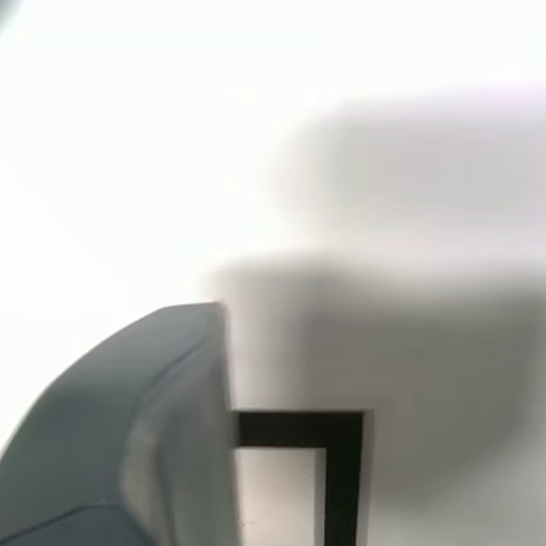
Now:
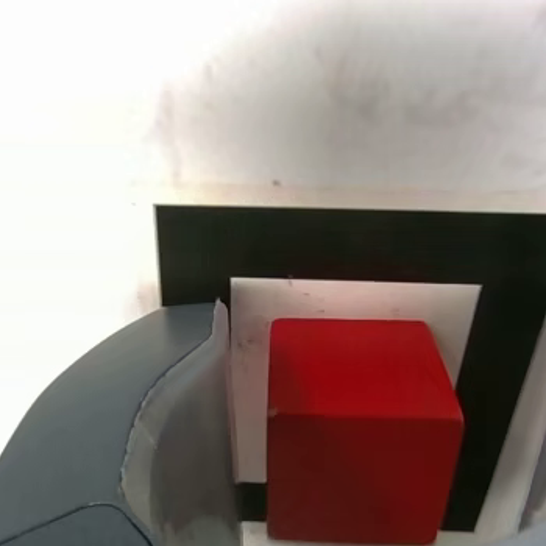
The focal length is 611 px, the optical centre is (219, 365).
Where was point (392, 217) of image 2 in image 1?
[256, 415]
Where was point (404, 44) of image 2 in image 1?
[245, 332]
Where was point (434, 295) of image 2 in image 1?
[291, 457]
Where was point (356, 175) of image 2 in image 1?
[231, 394]
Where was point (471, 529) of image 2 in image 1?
out of view
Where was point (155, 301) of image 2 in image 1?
hidden
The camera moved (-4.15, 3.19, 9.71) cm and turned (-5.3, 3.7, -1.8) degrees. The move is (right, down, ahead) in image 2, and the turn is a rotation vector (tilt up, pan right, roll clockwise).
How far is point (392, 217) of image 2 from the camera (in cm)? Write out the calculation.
Same point in image 1: (256, 415)
Lens distortion: small
Without the rotation = (256, 415) rotated by (5.3, -3.7, 1.8) degrees = (216, 359)
Disparity in x = 216 - 392 = -176 px
Pixels from centre = 216 - 219 = -3 px
Depth = (focal length * move right - pixels from centre * move ahead) / disparity = (611 * (-4.15) - (-3) * 9.71) / (-176) = (-2535.65 - (-29.13)) / (-176) = -2506.52 / (-176) = 14.2 cm
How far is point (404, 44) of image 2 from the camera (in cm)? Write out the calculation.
Same point in image 1: (245, 332)
Lens distortion: small
Without the rotation = (245, 332) rotated by (5.3, -3.7, 1.8) degrees = (207, 275)
Disparity in y = 275 - 44 = 231 px
Pixels from centre = 275 - 365 = -90 px
Depth = (focal length * move down - pixels from centre * move ahead) / disparity = (611 * 3.19 - (-90) * 9.71) / 231 = (1949.09 - (-873.9)) / 231 = 2822.99 / 231 = 12.2 cm
